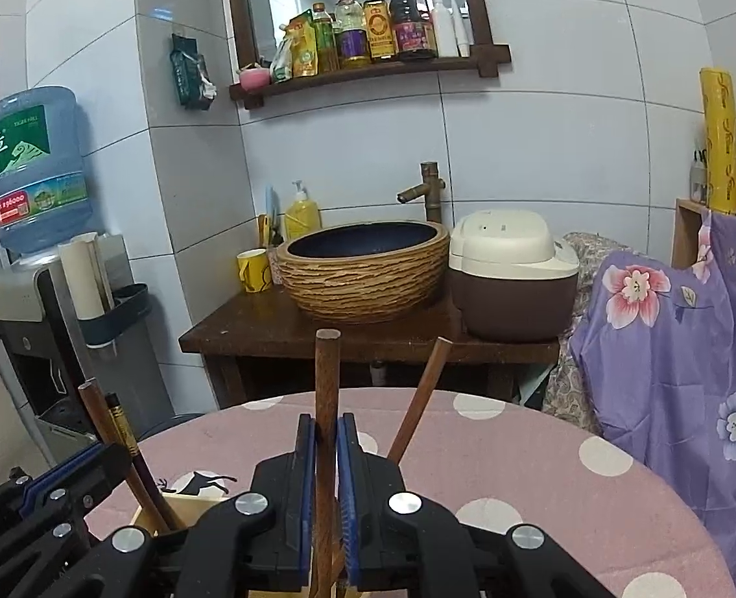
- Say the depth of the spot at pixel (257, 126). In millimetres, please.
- ~1081 mm
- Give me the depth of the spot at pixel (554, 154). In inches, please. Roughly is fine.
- ~37 in
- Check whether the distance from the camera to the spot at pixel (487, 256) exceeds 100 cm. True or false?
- false
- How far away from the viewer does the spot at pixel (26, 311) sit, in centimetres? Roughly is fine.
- ~62 cm
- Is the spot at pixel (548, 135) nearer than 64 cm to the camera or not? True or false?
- false
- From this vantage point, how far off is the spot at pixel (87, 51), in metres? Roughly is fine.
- ~0.67 m
